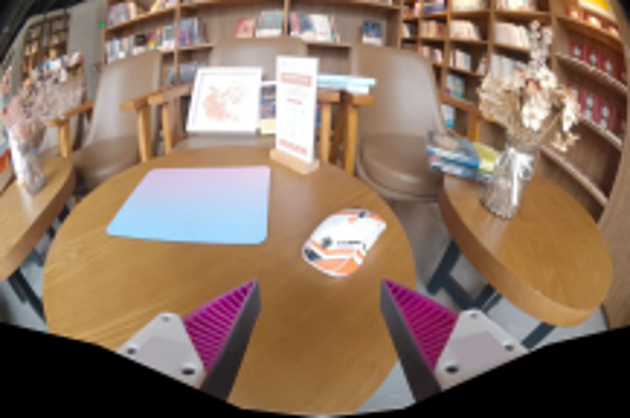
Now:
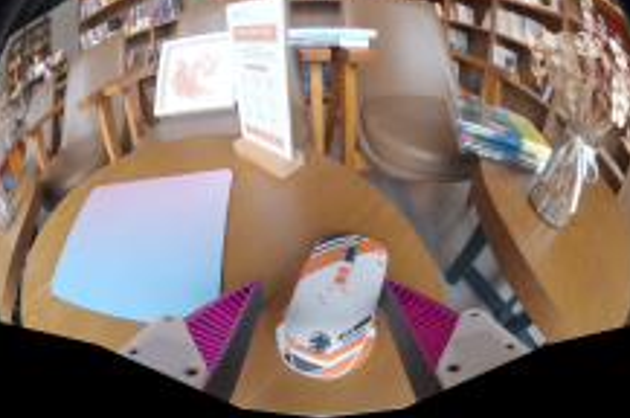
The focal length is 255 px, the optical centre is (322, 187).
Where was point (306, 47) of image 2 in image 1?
[321, 90]
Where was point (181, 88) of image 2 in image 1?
[211, 111]
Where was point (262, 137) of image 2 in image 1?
[291, 148]
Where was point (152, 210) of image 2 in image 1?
[211, 185]
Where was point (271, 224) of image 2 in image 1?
[298, 197]
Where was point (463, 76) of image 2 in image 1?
[458, 121]
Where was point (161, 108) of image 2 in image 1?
[192, 125]
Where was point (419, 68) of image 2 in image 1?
[411, 111]
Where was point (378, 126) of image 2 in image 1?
[373, 156]
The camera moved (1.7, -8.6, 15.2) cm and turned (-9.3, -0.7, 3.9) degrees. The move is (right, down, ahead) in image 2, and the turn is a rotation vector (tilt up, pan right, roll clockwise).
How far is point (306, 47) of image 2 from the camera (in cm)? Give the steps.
In image 1: (321, 90)
Lens distortion: too large to triangulate
Depth by eye: about 54.1 cm
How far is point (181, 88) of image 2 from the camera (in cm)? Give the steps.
In image 1: (211, 111)
Lens distortion: too large to triangulate
Depth by eye: about 71.4 cm
